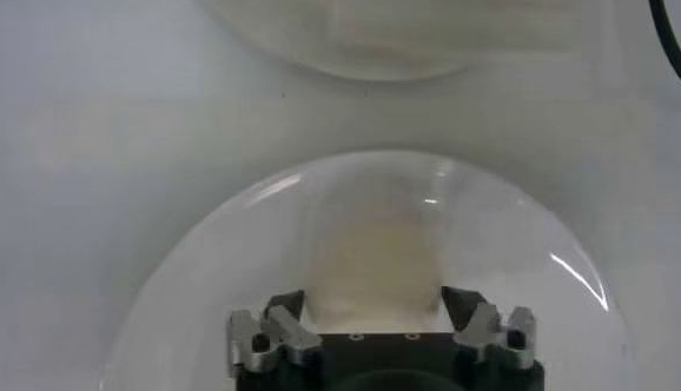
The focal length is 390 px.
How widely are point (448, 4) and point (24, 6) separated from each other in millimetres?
255

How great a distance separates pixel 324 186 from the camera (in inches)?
8.76

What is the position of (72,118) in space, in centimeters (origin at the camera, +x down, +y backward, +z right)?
(-4.5, -23.2, -15.5)

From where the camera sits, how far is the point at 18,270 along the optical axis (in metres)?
0.223

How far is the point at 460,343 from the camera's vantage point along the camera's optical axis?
0.151 meters

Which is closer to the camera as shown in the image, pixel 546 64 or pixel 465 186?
pixel 465 186

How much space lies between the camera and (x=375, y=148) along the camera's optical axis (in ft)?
0.815

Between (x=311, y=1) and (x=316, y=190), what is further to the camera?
(x=311, y=1)

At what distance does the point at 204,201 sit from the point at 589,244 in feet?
0.835

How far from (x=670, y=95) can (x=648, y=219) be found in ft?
0.302

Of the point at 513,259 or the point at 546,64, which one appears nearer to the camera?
the point at 513,259

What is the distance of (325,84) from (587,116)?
0.182 m

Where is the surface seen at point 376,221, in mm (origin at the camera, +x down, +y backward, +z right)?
(16, -232, 22)

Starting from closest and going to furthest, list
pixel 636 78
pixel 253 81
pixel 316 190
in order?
pixel 316 190 → pixel 253 81 → pixel 636 78

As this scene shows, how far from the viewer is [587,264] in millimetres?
233

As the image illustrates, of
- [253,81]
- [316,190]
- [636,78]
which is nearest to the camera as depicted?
[316,190]

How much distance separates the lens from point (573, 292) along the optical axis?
236 millimetres

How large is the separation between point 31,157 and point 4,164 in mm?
14

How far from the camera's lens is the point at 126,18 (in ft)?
0.786

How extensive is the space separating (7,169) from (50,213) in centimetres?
3.4

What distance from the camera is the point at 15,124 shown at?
0.752ft

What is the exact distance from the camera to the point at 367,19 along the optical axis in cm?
24.8

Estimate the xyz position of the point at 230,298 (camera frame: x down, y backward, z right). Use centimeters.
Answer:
(5.9, -22.2, -6.2)
